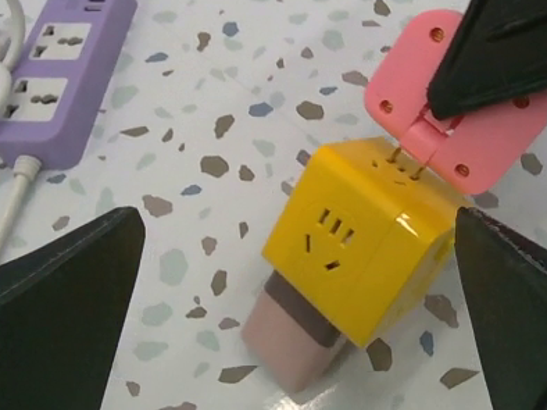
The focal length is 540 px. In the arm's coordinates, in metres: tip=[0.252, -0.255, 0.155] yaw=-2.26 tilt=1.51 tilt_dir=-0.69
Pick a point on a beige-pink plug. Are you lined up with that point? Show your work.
Beige-pink plug: at (297, 342)
Spot straight below the gripper: (317, 337)
Gap right in the picture ≈ -0.008 m
Gap up in the picture ≈ 0.001 m
Picture right, in the arm's axes = (cos(yaw), sin(yaw)) = (cos(-2.26), sin(-2.26)) = (-0.636, -0.772)
Picture up, in the arm's axes = (-sin(yaw), cos(yaw)) = (0.772, -0.636)
Move = gap right * picture right + gap up * picture up = -0.008 * (-0.636, -0.772) + 0.001 * (0.772, -0.636) = (0.006, 0.006) m
Target = tip + move = (0.252, -0.255) + (0.006, 0.006) = (0.258, -0.249) m
Length of the move = sqrt(0.006^2 + 0.006^2) = 0.008 m
Lined up (within 0.02 m)? 0.008 < 0.02, so yes
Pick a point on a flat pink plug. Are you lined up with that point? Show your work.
Flat pink plug: at (485, 146)
Spot straight below the gripper: (317, 337)
Gap right in the picture ≈ 0.066 m
Gap up in the picture ≈ 0.048 m
Picture right, in the arm's axes = (cos(yaw), sin(yaw)) = (cos(-2.26), sin(-2.26)) = (-0.636, -0.772)
Picture up, in the arm's axes = (-sin(yaw), cos(yaw)) = (0.772, -0.636)
Move = gap right * picture right + gap up * picture up = 0.066 * (-0.636, -0.772) + 0.048 * (0.772, -0.636) = (-0.005, -0.081) m
Target = tip + move = (0.252, -0.255) + (-0.005, -0.081) = (0.247, -0.336) m
Length of the move = sqrt((-0.005)^2 + (-0.081)^2) = 0.081 m
Lined up (within 0.02 m)? 0.081 >= 0.02, so no
